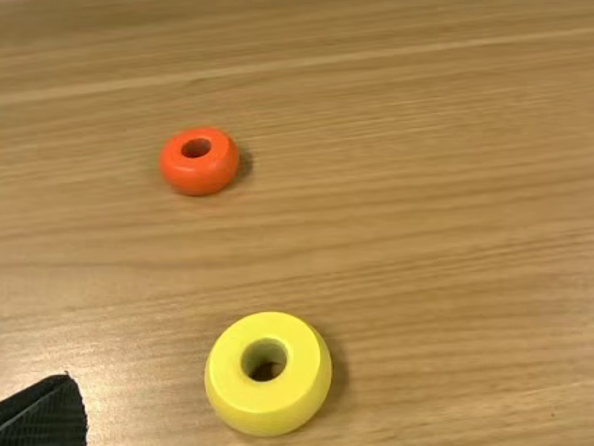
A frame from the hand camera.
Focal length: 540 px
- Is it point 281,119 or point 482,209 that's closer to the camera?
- point 482,209
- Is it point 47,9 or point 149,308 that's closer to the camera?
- point 149,308
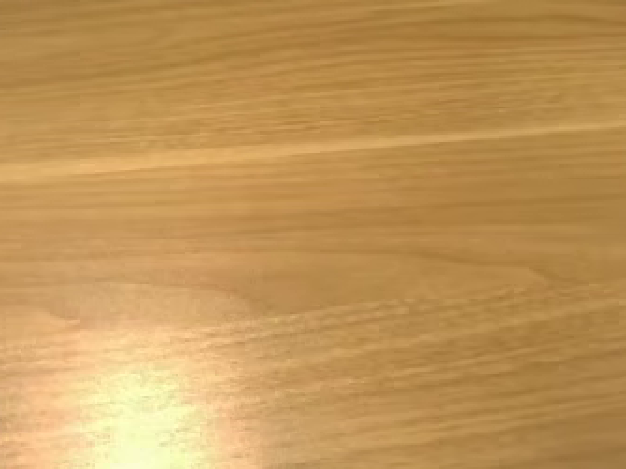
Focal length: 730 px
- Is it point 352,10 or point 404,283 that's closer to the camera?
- point 404,283
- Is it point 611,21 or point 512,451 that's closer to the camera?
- point 512,451
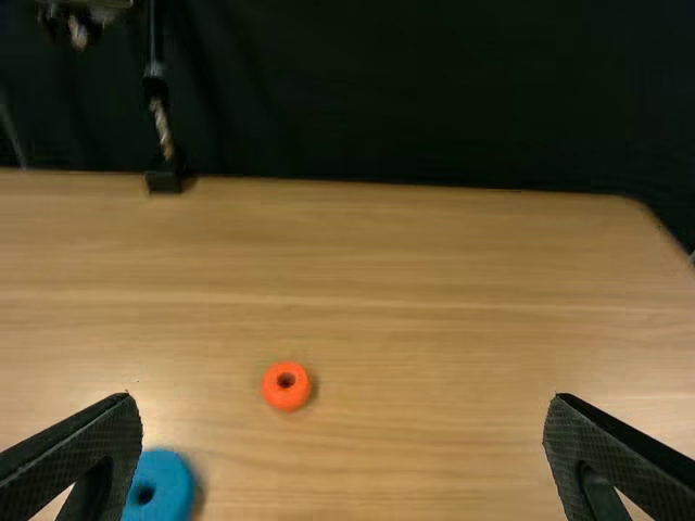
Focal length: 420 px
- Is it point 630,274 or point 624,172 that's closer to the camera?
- point 630,274
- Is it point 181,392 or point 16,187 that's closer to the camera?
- point 181,392
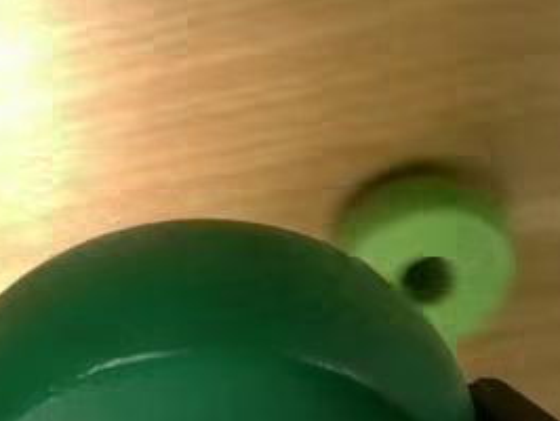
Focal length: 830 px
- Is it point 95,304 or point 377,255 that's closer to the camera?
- point 95,304
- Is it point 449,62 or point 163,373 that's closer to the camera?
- point 163,373
